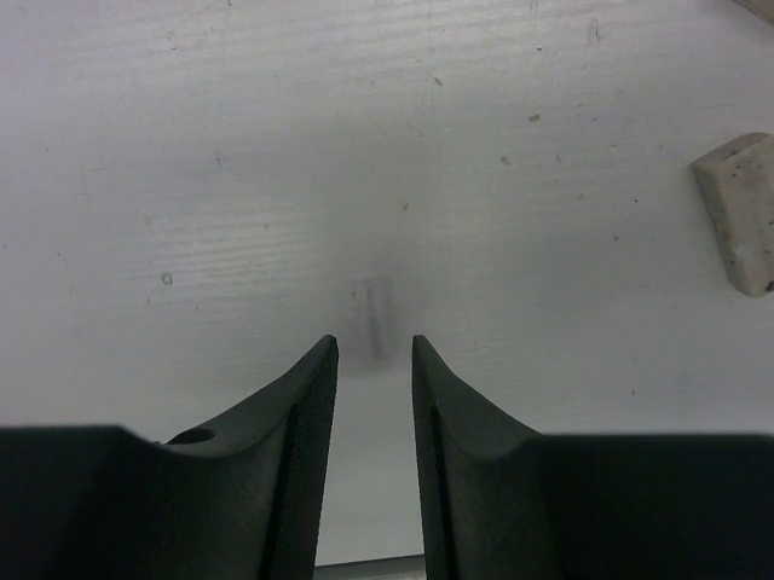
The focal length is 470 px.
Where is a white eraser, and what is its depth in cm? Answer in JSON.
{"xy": [734, 174], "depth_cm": 14.9}
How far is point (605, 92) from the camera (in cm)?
14.8
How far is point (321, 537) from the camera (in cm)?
20.8
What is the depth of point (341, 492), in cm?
20.0
